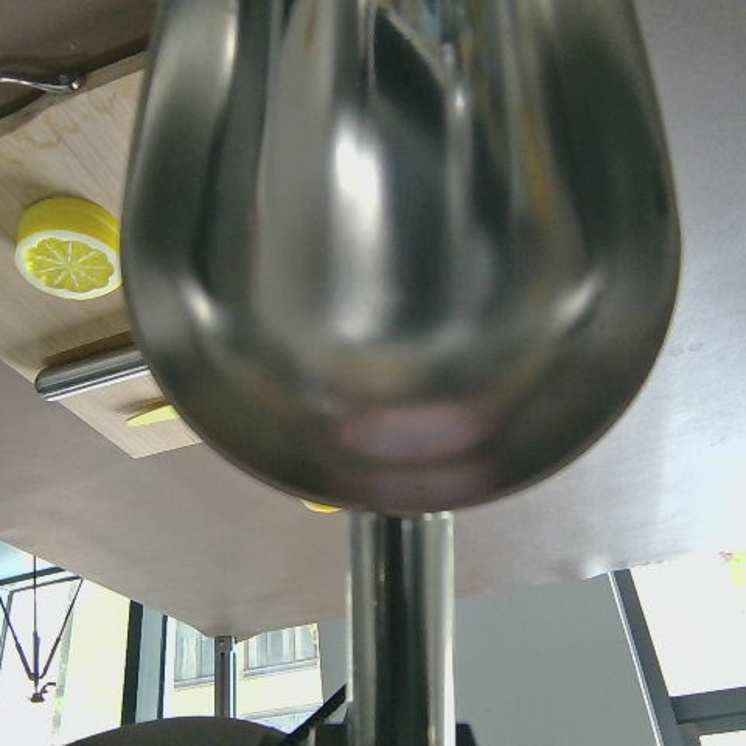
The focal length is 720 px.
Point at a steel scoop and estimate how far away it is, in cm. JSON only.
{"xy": [400, 224], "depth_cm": 7.6}
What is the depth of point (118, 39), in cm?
33.5
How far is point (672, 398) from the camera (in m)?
0.658
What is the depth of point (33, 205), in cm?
38.8
